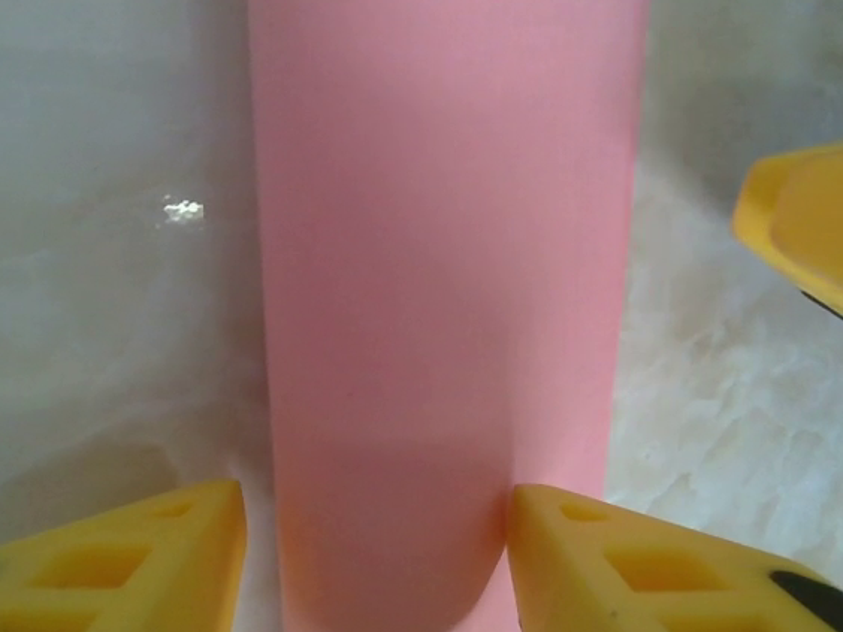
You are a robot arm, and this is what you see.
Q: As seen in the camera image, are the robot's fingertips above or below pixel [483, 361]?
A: below
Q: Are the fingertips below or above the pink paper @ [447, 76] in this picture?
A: below
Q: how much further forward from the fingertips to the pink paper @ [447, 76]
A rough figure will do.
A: 2 cm
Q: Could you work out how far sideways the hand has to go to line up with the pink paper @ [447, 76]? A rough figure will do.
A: right by 1 cm
